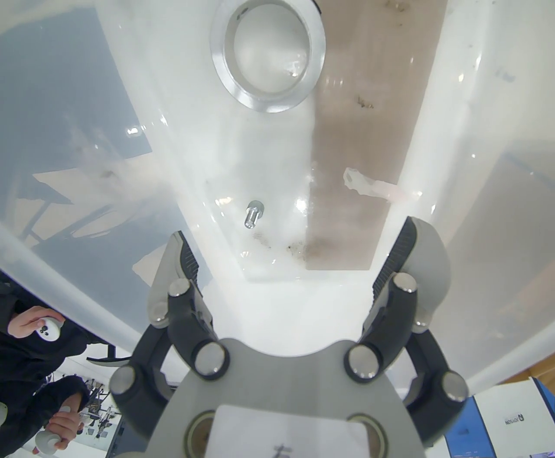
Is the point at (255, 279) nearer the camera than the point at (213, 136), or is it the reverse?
point at (213, 136)
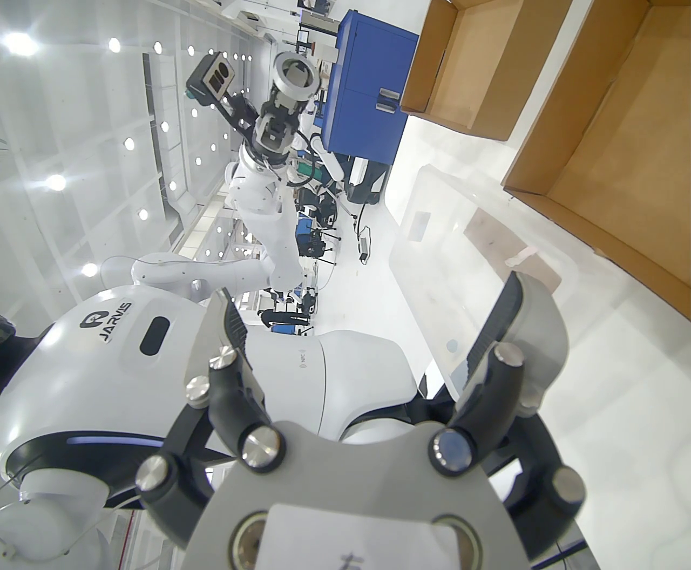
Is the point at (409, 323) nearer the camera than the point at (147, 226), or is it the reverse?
point at (409, 323)
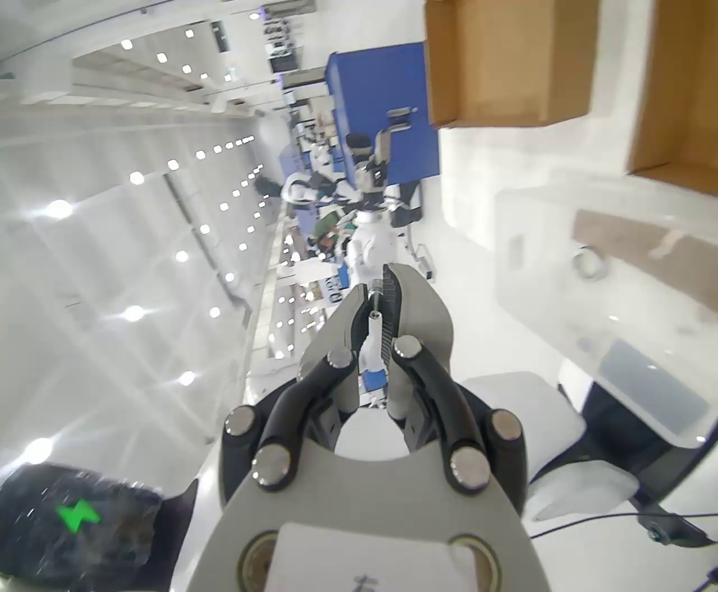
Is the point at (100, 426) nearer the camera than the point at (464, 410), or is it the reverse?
point at (464, 410)
